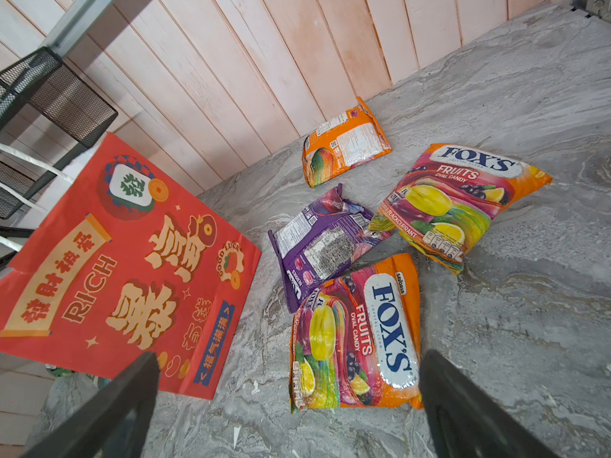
Operator: Determine the axial distance between the fingertips and the purple packet @ x=321, y=240.
A) 16.9 inches B) 9.7 inches
Robot: B) 9.7 inches
Operator: How far must the fingertips go to be at the orange packet @ x=348, y=141?
A) 31.9 inches B) 3.9 inches C) 7.8 inches D) 15.8 inches
Robot: D) 15.8 inches
Operator: Exercise: find the lateral displacement from the fingertips to the purple packet @ x=321, y=240.
A) 1.9 inches right B) 1.9 inches left
Robot: A) 1.9 inches right
